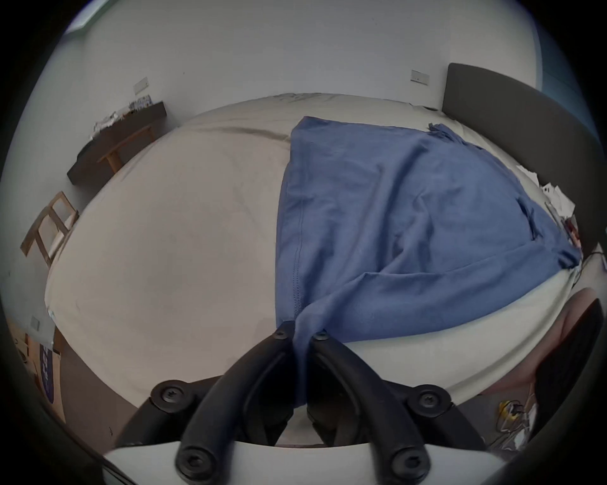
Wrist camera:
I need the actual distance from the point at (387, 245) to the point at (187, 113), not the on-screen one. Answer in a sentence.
A straight line from the point at (387, 245) to the point at (187, 113) would be 65.2 inches long.

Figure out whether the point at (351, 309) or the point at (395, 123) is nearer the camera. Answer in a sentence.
Checking the point at (395, 123) against the point at (351, 309), the one with less depth is the point at (351, 309).

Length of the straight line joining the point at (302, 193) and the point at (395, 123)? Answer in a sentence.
The distance of the point at (302, 193) from the point at (395, 123) is about 19.0 inches.

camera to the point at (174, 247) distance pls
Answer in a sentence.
From the viewpoint of this photo, the point at (174, 247) is 6.6 inches away.

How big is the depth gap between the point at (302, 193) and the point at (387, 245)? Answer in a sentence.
Behind the point at (387, 245), at a greater camera distance, sits the point at (302, 193), by 1.9 inches.

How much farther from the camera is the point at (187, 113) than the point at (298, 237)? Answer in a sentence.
The point at (187, 113) is farther from the camera than the point at (298, 237) by 32.2 inches.

